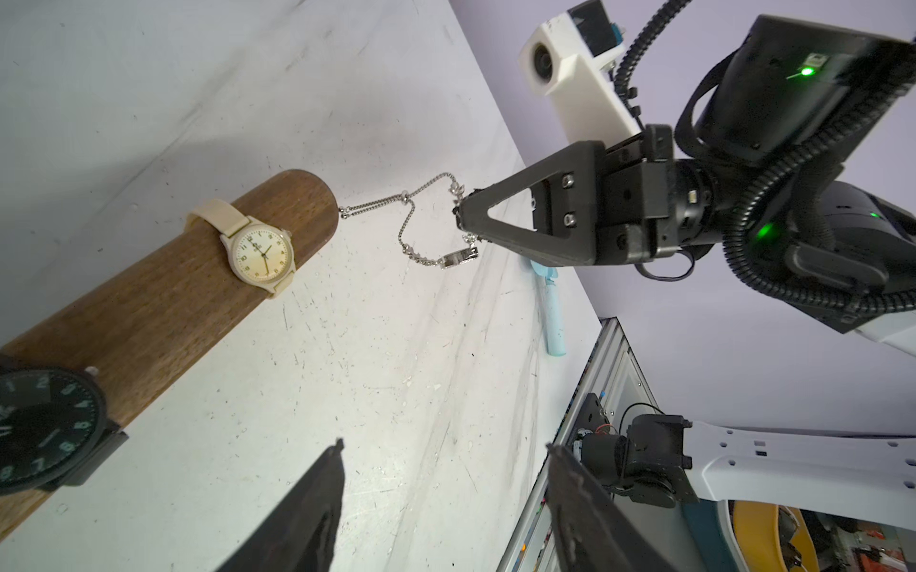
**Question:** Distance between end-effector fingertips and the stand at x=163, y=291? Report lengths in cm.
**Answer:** 15

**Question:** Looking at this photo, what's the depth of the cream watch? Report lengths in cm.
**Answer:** 18

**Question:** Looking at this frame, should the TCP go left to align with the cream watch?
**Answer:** yes

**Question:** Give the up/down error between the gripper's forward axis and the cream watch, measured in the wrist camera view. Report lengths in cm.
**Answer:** up by 2

